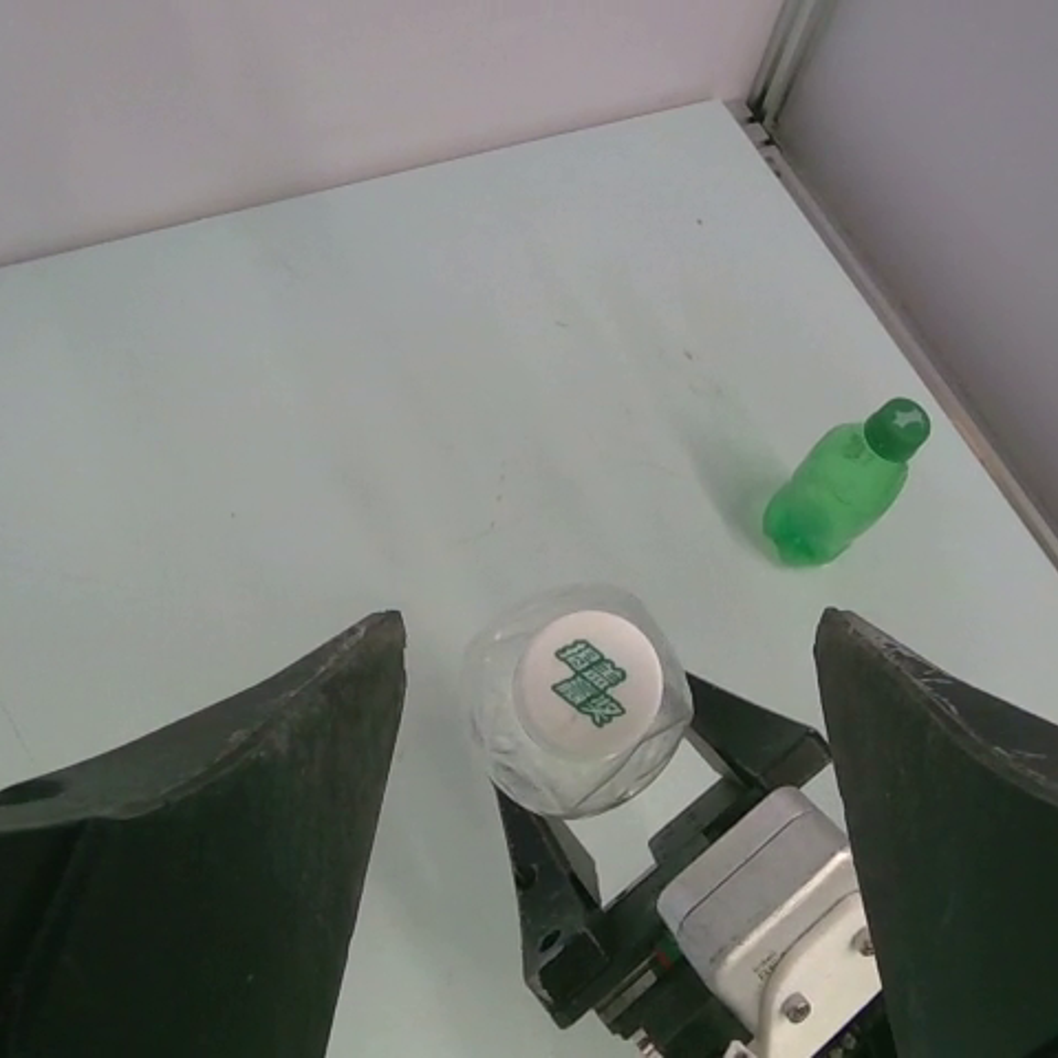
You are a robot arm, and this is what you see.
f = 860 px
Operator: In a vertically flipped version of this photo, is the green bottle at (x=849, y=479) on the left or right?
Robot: right
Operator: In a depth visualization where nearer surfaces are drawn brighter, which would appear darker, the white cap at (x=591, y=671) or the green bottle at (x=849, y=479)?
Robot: the green bottle
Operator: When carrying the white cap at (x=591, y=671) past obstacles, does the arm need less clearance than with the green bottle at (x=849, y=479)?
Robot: yes
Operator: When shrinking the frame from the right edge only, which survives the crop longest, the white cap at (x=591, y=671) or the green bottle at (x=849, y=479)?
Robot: the white cap
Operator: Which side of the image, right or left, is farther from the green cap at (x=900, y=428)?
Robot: left
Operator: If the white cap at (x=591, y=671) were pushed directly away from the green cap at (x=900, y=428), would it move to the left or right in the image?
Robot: left
